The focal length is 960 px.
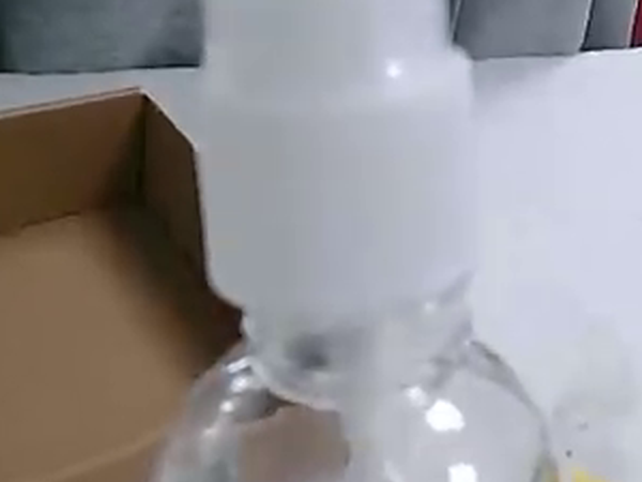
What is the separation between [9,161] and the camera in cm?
38.2

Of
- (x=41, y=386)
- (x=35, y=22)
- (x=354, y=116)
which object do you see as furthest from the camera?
(x=35, y=22)

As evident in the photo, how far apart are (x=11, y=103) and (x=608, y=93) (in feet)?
1.05

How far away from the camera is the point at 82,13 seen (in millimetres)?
493

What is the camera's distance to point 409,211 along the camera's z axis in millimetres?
105

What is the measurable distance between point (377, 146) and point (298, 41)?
0.01 m

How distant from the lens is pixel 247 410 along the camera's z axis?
0.397ft

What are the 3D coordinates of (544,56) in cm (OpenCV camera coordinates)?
(13.1, -10.7, 56.6)

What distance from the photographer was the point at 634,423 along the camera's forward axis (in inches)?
14.04

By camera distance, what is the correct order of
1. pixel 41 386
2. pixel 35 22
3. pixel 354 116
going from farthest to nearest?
pixel 35 22 → pixel 41 386 → pixel 354 116

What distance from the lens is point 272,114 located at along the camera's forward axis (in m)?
0.10

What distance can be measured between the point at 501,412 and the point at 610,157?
39.7 cm

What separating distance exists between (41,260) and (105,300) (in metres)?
0.04

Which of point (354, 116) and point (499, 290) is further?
point (499, 290)

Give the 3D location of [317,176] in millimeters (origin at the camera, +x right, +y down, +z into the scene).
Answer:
(0, -7, 102)

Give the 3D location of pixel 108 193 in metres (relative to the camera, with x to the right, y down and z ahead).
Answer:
(-0.091, -0.020, 0.417)

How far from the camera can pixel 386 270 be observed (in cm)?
10.5

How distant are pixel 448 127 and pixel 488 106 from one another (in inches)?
16.48

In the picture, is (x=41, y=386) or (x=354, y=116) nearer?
(x=354, y=116)

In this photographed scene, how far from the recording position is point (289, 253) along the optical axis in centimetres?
10.5

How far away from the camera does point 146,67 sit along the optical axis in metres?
0.52

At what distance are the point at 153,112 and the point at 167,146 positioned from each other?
0.01m

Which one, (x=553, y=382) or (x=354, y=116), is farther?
(x=553, y=382)
